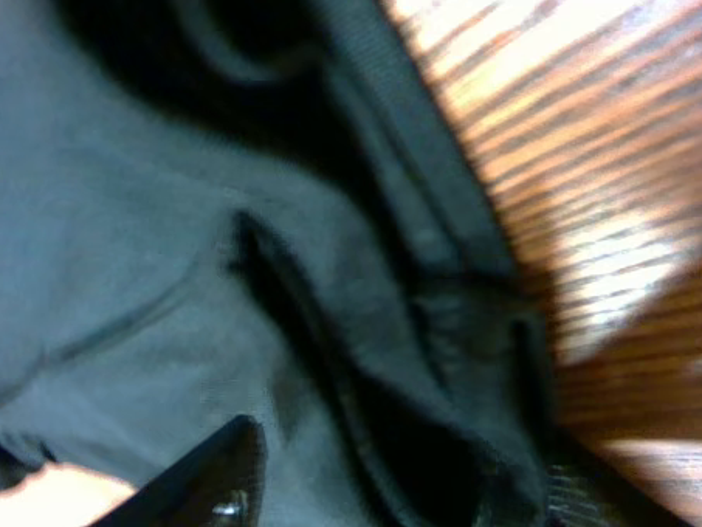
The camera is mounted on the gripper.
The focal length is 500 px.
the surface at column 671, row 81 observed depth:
4.7cm.
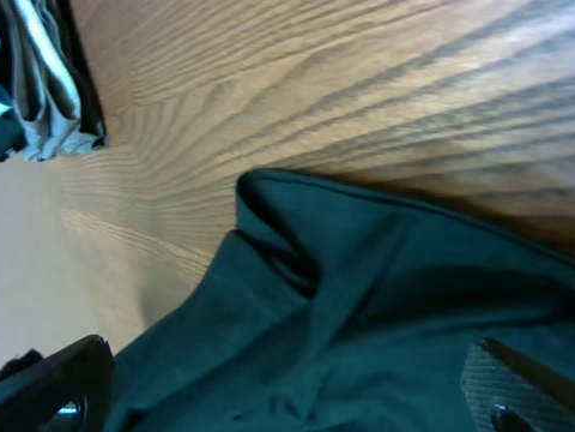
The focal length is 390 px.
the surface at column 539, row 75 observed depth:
11.3cm.
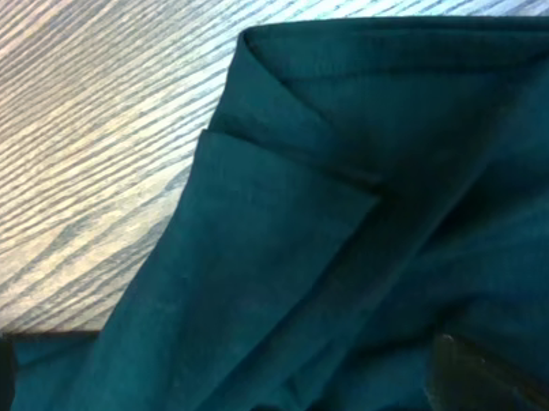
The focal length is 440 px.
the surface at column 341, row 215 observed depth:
18.4cm.
